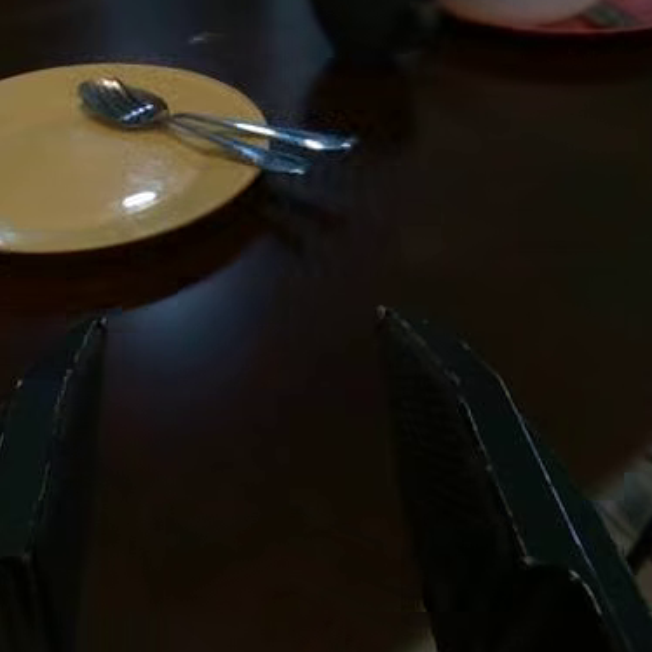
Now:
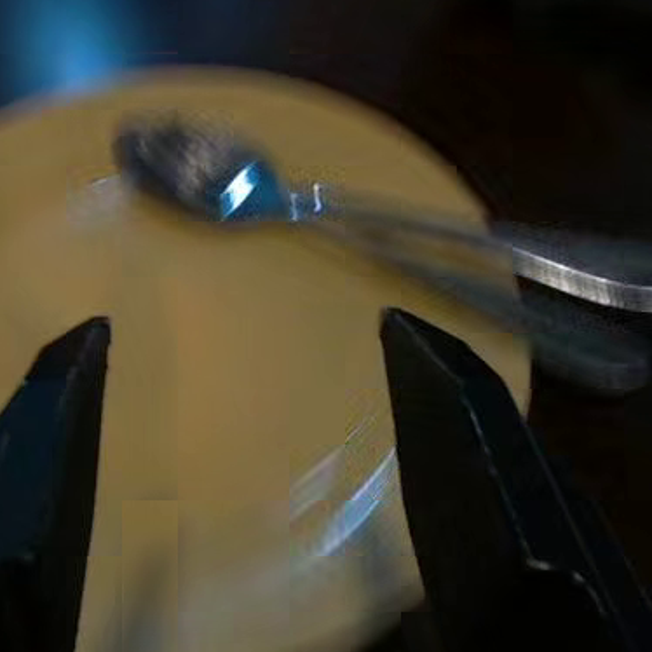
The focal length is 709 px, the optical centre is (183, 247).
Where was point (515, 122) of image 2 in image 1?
[310, 94]
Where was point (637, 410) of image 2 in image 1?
[299, 182]
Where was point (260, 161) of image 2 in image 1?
[153, 86]
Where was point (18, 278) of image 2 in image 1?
[10, 116]
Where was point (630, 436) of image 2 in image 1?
[291, 190]
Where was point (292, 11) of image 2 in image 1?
[212, 46]
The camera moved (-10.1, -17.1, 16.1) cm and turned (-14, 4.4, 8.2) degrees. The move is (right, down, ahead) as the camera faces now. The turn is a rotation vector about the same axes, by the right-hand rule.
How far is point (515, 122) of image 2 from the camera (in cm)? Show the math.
Match in image 1: (310, 94)
Lens distortion: small
Without the rotation = (310, 94) rotated by (14, -4.4, -8.2) degrees = (225, -113)
Disparity in x = 225 - 515 = -290 px
Pixels from centre = 225 - 183 = 42 px
Depth = (focal length × move right - pixels from centre × move ahead) / disparity = (709 × (-10.1) - 42 × 16.1) / (-290) = (-7160.9 - 676.2) / (-290) = -7837.1 / (-290) = 27.0 cm
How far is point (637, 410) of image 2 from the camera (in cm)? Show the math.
Match in image 1: (299, 182)
Lens distortion: small
Without the rotation = (299, 182) rotated by (14, -4.4, -8.2) degrees = (225, -12)
Disparity in y = -12 - 410 = -422 px
Pixels from centre = -12 - 247 = -259 px
Depth = (focal length × move down - pixels from centre × move ahead) / disparity = (709 × (-17.1) - (-259) × 16.1) / (-422) = (-12123.9 - (-4169.9)) / (-422) = -7954 / (-422) = 18.8 cm
